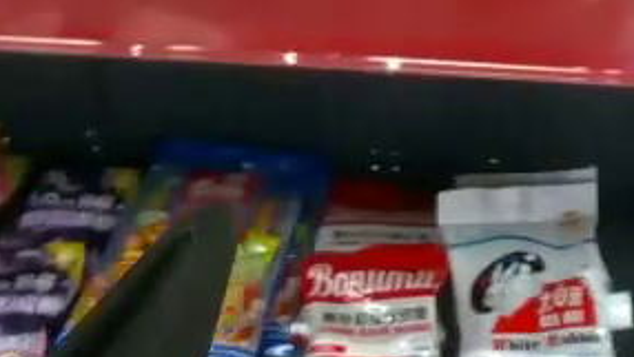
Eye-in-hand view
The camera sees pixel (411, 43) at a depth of 9.5 in.
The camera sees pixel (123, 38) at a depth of 10.4 in.
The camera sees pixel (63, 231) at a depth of 28.3 in.
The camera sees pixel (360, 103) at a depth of 27.1 in.
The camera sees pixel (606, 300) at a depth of 22.4 in.
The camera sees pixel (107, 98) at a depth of 29.5 in.
